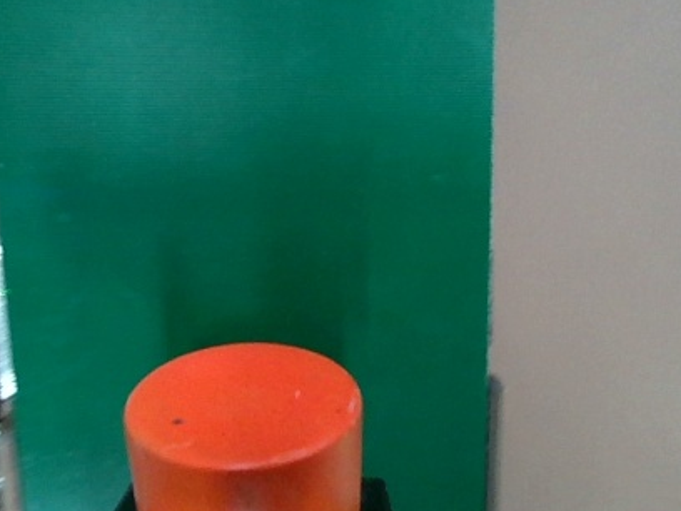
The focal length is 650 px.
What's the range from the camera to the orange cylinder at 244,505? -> 108 millimetres.
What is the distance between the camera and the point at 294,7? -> 187 millimetres.
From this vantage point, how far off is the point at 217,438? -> 113 millimetres.
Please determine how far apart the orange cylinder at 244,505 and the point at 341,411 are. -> 26 millimetres.
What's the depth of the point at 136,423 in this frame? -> 118 millimetres.
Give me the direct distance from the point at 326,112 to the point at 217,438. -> 111 millimetres.
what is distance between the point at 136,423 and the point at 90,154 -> 91 millimetres.
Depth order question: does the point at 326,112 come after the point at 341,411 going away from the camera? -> Yes.
